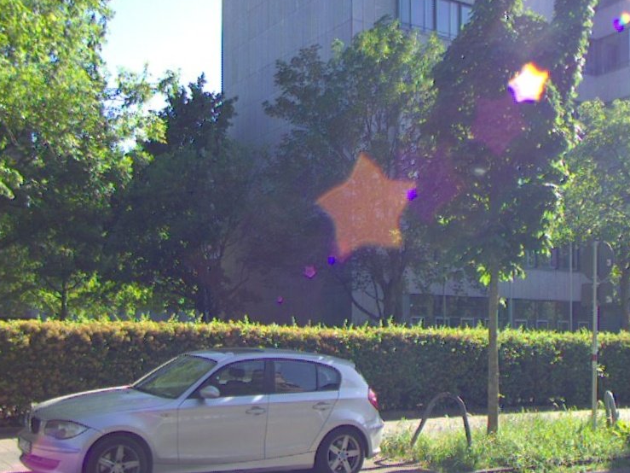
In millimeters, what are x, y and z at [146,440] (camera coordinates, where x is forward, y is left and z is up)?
(8055, 1673, -1933)

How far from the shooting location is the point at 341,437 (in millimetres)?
9380

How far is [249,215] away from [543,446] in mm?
31349

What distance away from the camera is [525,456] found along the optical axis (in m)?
11.0

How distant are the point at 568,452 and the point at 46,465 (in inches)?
280

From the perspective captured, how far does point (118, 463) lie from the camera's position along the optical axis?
8075 mm

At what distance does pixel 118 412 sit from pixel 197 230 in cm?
3526

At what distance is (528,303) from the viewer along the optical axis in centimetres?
5101

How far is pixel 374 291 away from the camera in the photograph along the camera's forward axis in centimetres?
4228

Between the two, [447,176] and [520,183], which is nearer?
[447,176]

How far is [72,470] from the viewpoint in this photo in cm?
776

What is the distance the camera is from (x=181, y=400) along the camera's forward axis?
8.45m

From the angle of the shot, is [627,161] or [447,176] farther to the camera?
[627,161]

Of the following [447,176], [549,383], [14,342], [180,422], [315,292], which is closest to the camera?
[180,422]

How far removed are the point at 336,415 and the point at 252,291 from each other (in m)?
39.7

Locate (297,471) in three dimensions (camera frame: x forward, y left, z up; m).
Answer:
(9.61, 0.21, -2.63)

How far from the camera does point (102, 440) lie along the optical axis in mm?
7980

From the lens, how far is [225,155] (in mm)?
38591

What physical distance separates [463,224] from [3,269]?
138 feet

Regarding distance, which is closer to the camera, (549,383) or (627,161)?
(549,383)

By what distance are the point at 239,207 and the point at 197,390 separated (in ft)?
111

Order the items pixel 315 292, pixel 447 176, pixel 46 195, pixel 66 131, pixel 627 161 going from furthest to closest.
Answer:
pixel 315 292 → pixel 627 161 → pixel 46 195 → pixel 66 131 → pixel 447 176

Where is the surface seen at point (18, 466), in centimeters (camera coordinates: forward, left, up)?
(819, 303, -225)
